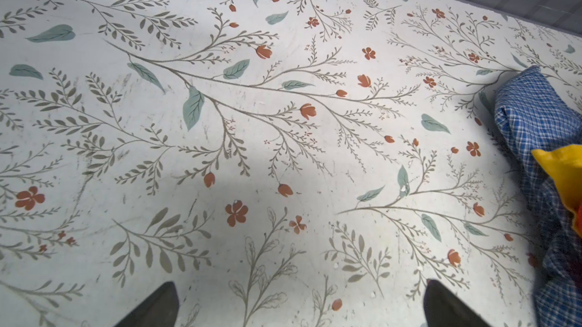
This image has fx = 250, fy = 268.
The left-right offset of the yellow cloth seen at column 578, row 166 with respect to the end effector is 22.7 cm right.
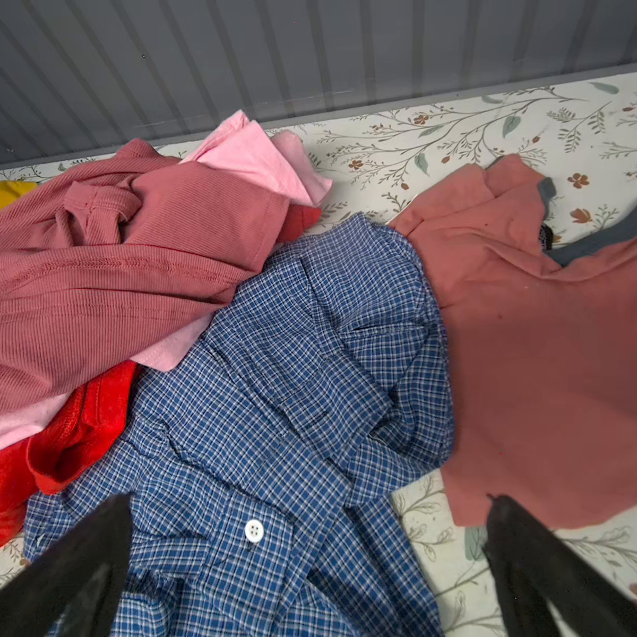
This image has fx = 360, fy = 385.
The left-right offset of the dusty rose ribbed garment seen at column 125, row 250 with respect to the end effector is 13.2 cm left.
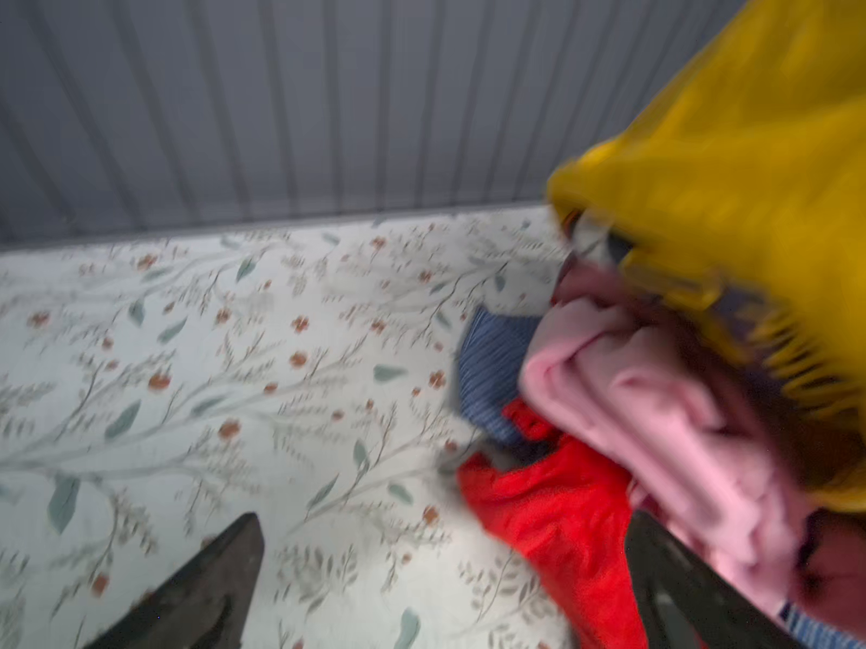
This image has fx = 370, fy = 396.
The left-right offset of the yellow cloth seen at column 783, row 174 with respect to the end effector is 10.2 cm right.
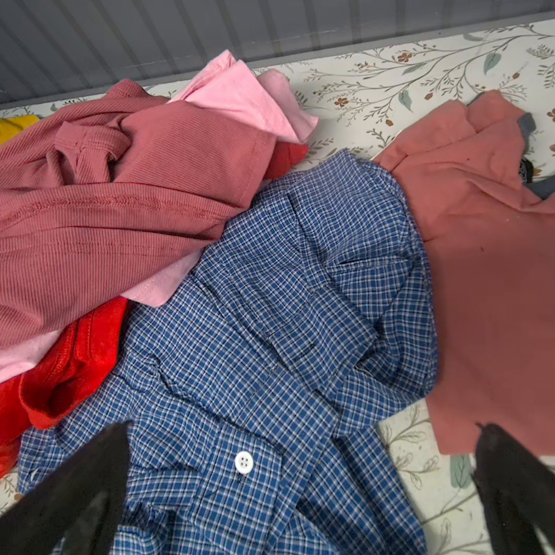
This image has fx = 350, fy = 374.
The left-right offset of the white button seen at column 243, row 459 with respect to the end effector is 3.7 cm left.
